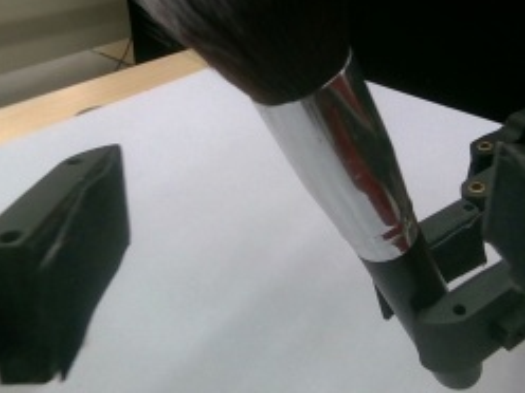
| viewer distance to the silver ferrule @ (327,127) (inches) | 3.4 |
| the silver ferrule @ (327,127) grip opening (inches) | 0.8 |
